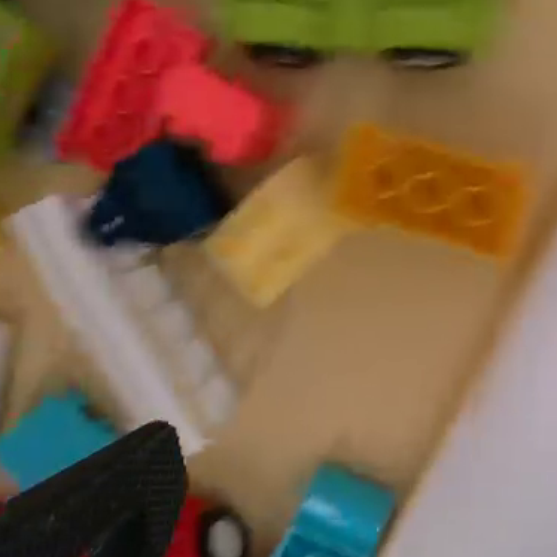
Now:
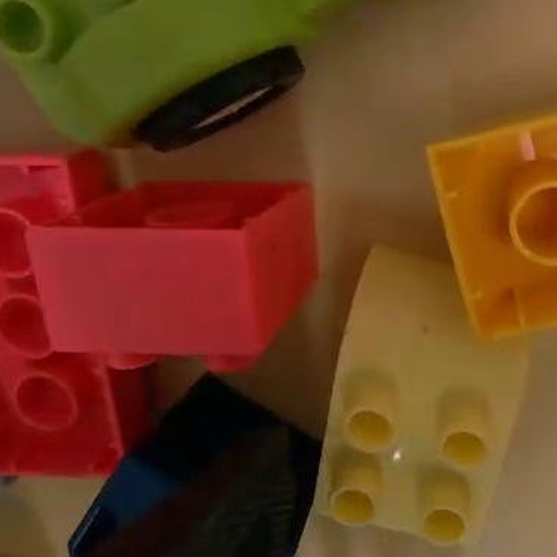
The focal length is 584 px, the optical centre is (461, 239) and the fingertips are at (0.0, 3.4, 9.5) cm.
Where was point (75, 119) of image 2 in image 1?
[227, 30]
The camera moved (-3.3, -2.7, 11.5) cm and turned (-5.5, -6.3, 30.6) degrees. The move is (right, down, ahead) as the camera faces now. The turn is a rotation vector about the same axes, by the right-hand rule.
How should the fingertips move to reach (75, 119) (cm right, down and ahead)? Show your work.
Match in image 1: (227, 30)
Lens distortion: small
Corrected for the turn = (227, 30) rotated by (5.5, 6.3, -30.6) degrees = (205, 110)
Shift in x = 205 - 75 = 130 px
Pixels from centre = 205 - 461 = -256 px
Depth = (focal length · move right - pixels from centre · move ahead) / shift = (584 · (-3.3) - (-256) · 11.5) / 130 = (-1927.2 - (-2944)) / 130 = 1016.8 / 130 = 7.8 cm
Right of the camera = (x - centre x) · depth / focal length = (75 - 461) · 7.8 / 584 = -5.2 cm
Down from the camera = (y - centre y) · depth / focal length = (119 - 239) · 7.8 / 584 = -1.6 cm
From the fingertips = (right, down, depth) - fingertips = (-5.2, -1.6, 7.8) - (0.0, 3.4, 9.5) = (-5.2, -5.0, -1.7) cm
Would the fingertips close on that exact spot? no
